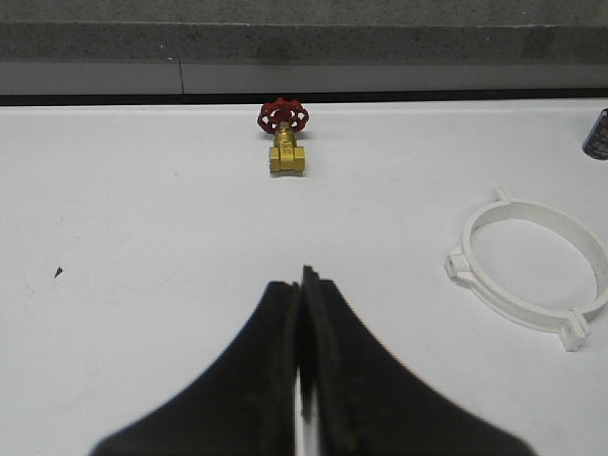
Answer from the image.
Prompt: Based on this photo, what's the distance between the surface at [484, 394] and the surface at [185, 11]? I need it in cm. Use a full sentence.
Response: Measured point to point, the surface at [484, 394] and the surface at [185, 11] are 43.4 cm apart.

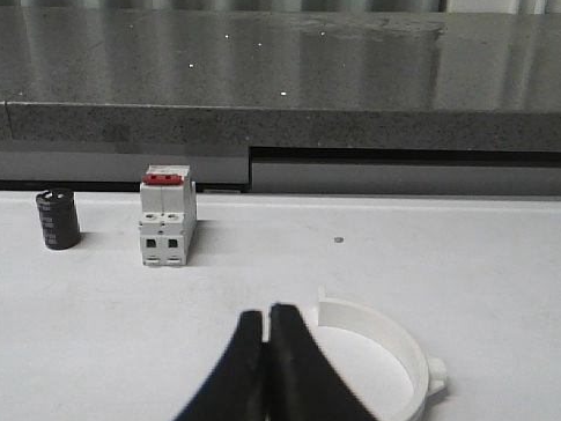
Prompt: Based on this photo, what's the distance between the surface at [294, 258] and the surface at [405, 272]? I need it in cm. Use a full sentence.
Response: Measured point to point, the surface at [294, 258] and the surface at [405, 272] are 9.2 cm apart.

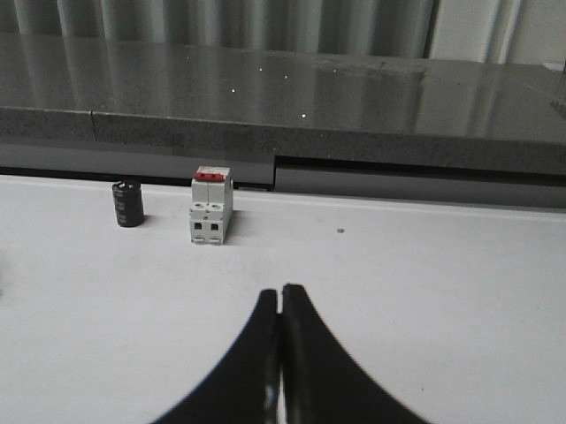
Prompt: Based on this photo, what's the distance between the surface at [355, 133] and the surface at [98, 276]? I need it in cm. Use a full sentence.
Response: Measured point to point, the surface at [355, 133] and the surface at [98, 276] are 32.9 cm apart.

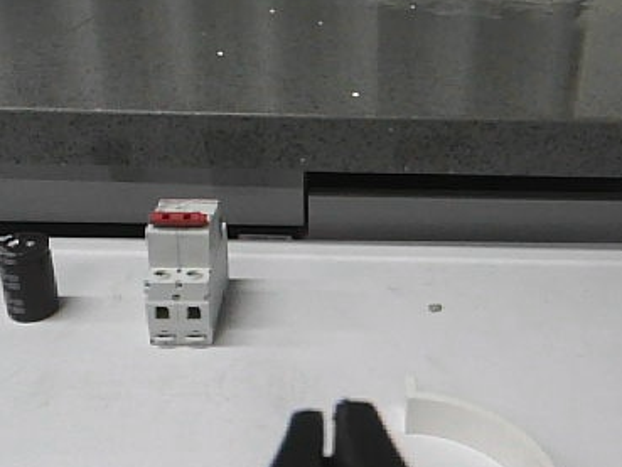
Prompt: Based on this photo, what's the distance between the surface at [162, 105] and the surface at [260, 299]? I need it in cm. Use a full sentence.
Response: Measured point to point, the surface at [162, 105] and the surface at [260, 299] are 14.9 cm apart.

